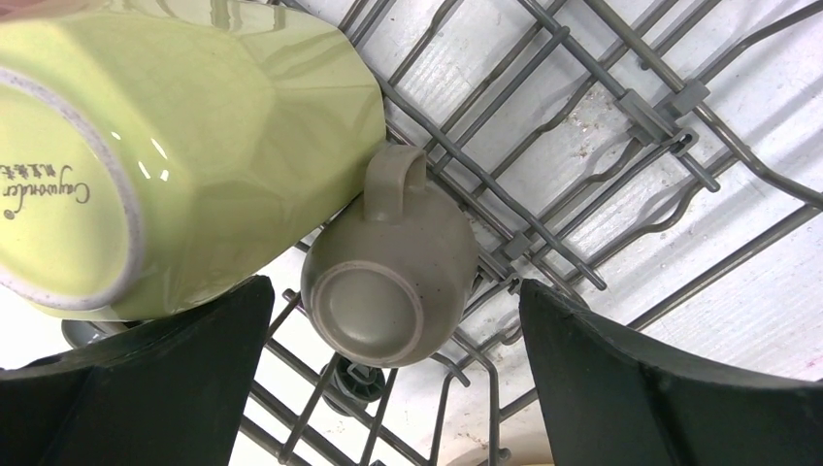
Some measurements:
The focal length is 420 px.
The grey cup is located 1.8 cm from the end effector's fingertips.
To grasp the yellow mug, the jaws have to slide left.
